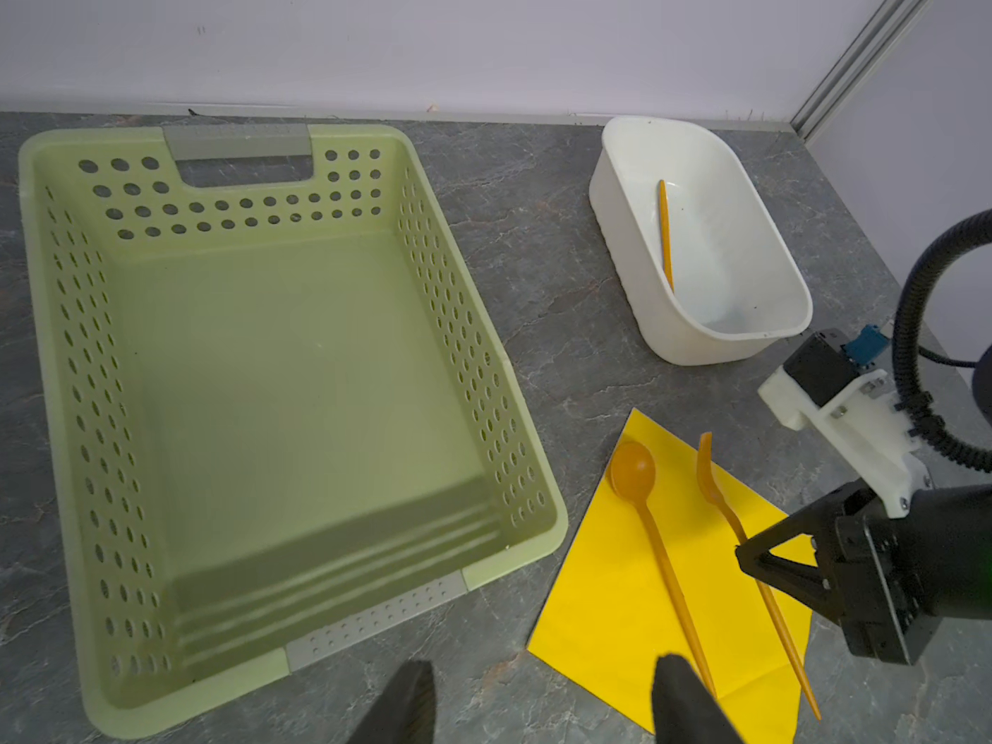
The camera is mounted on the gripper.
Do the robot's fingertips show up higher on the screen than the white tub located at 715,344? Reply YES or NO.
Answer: NO
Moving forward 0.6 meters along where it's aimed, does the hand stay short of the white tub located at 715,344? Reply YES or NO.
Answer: NO
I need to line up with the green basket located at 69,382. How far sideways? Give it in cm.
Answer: left by 21.5 centimeters
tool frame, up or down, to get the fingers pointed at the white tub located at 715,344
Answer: down
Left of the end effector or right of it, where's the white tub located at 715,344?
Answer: right
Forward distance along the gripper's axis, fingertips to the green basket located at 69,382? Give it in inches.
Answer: 5.8 inches
